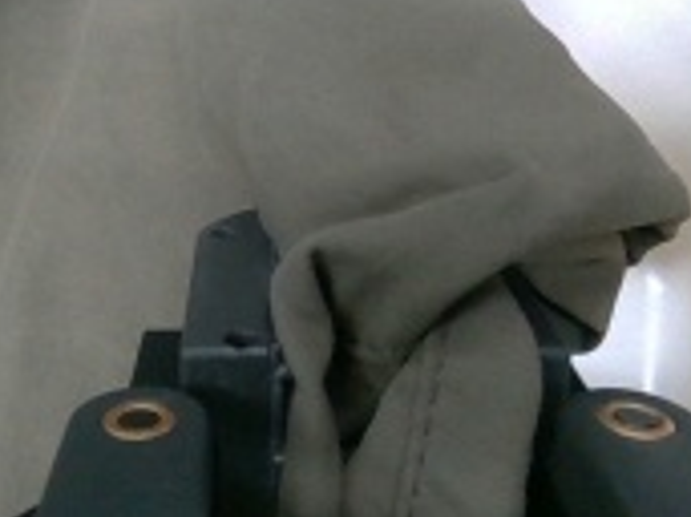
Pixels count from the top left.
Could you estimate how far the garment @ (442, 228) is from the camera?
8.2 cm

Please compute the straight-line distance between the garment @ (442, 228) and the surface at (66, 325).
7.5 cm

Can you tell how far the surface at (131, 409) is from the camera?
7.3 cm

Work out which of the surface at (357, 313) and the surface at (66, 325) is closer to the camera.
the surface at (357, 313)

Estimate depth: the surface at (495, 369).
8.0 cm

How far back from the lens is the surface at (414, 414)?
7.7 cm

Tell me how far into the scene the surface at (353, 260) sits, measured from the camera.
8.1 cm

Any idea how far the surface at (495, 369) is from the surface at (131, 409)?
3.2 cm

